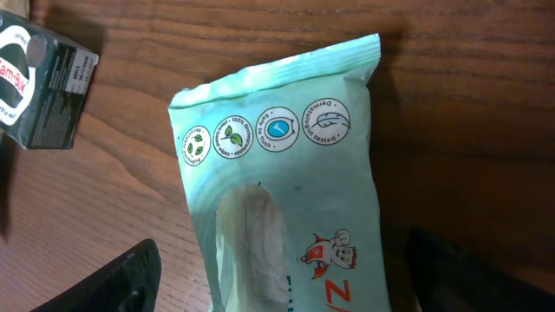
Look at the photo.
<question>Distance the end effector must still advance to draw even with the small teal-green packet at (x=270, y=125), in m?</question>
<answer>0.013m ahead.</answer>
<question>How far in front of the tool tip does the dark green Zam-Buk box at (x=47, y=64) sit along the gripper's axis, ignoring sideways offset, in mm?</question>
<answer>78mm forward.</answer>
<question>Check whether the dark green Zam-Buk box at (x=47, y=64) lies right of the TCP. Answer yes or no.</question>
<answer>No</answer>
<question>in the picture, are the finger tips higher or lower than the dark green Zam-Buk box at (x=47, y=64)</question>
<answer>In the picture, the finger tips appear lower than the dark green Zam-Buk box at (x=47, y=64).</answer>
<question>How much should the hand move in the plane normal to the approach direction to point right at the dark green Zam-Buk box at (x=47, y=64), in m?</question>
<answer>Move the gripper 0.118m left and 0.054m up.</answer>
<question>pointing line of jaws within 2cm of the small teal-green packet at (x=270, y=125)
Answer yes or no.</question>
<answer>No</answer>
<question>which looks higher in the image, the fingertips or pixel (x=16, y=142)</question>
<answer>Pixel (x=16, y=142) is higher in the image.</answer>
